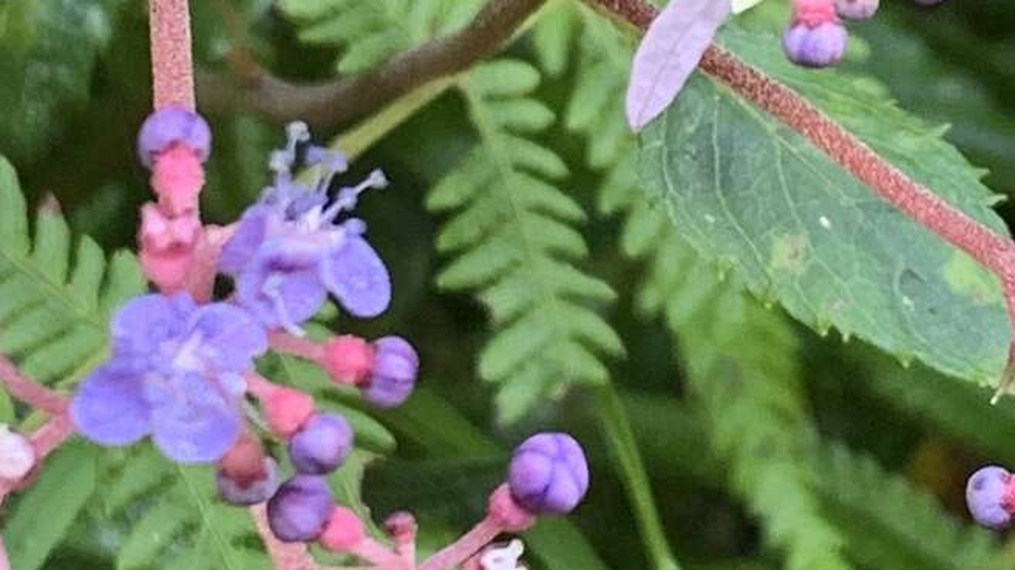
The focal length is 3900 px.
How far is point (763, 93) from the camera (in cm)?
26.2
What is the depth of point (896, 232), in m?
0.268
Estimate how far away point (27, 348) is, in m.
0.305
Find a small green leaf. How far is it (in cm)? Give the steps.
Position in the image: (830, 220)
Edge pixels: (669, 108), (1008, 340)
Apparent size = sqrt((1008 - 669)^2 + (340 - 108)^2) = 411 px
True size: about 2.8 cm
Distance from the camera = focal length * true size / apparent size = 3900 * 2.8 / 411 = 26.6 cm
